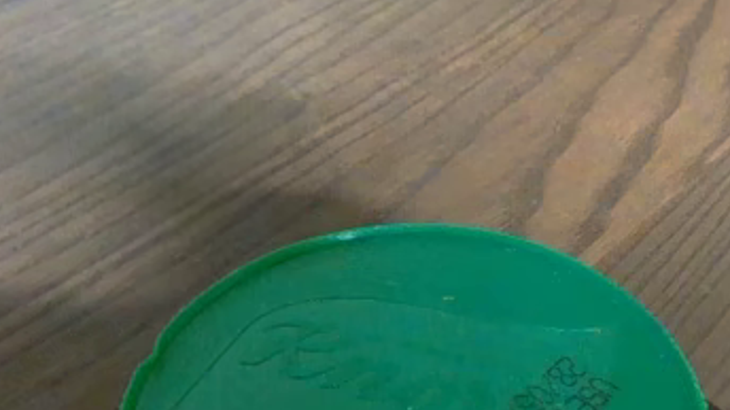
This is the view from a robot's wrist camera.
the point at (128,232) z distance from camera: 7.9 inches
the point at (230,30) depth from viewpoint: 9.8 inches
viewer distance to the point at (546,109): 9.5 inches
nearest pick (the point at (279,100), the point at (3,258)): the point at (3,258)
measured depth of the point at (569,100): 9.6 inches
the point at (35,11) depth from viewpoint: 9.6 inches
